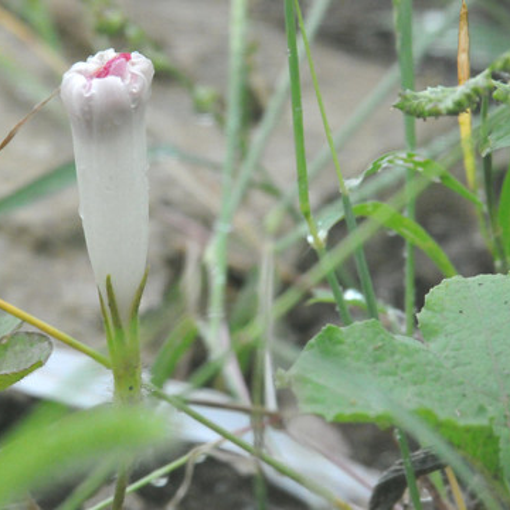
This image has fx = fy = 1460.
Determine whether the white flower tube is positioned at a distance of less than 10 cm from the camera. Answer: No.
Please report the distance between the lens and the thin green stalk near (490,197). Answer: The camera is 26.9 cm from the thin green stalk near (490,197).
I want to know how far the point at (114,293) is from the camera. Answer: Maybe 22.1 cm.
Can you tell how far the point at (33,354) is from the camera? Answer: Looks like 23.6 cm.
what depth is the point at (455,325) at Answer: Roughly 23.3 cm from the viewpoint.
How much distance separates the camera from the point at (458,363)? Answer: 23.0 cm or so.
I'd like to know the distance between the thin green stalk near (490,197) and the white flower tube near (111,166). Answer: They're about 8.5 cm apart.
